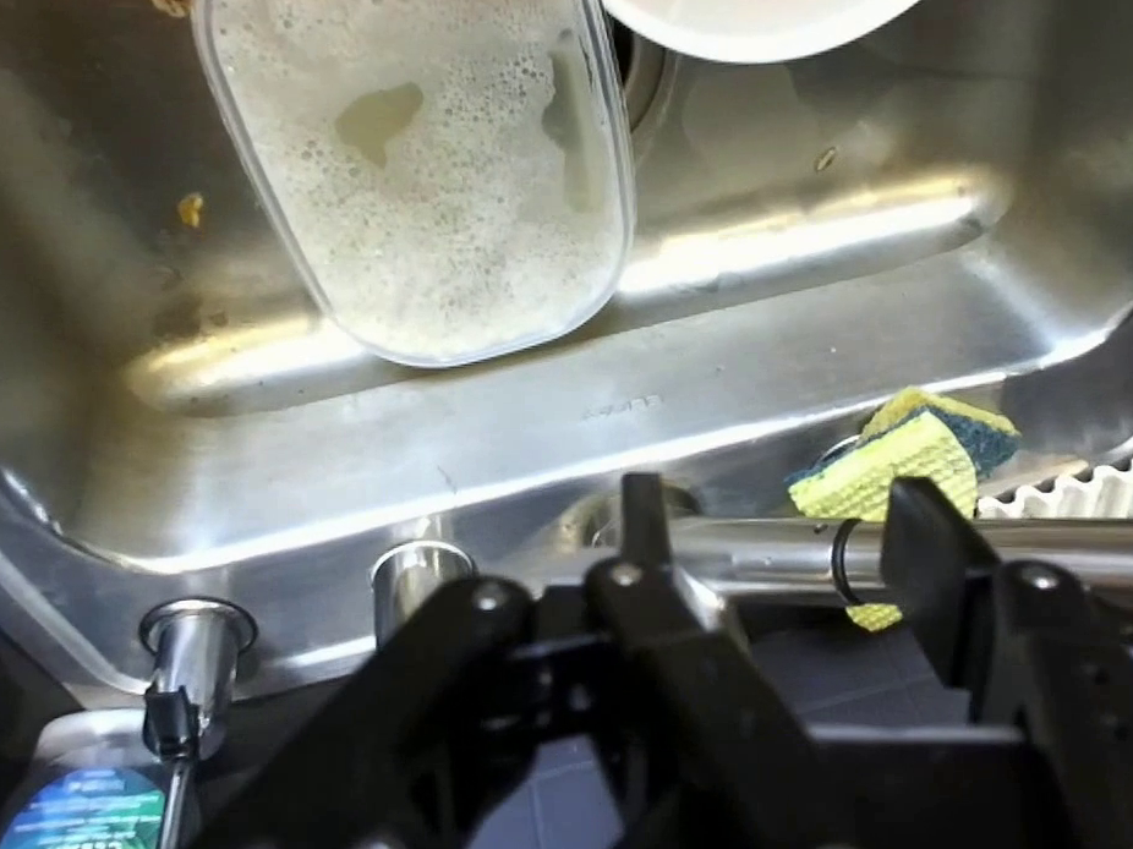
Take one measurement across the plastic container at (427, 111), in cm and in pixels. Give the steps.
Real size ≈ 15.8 cm
Edge pixels: (255, 183), (633, 183)
Size in the image = 633 - 255 = 378 px
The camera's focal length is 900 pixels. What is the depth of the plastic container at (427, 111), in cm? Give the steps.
Depth = focal length · real size / size in the image = 900 · 15.8 / 378 = 37.6 cm
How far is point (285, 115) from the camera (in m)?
0.35
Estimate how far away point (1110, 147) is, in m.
0.39
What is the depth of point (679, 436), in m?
0.40
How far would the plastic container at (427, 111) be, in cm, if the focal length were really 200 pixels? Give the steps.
Depth = focal length · real size / size in the image = 200 · 15.8 / 378 = 8.4 cm
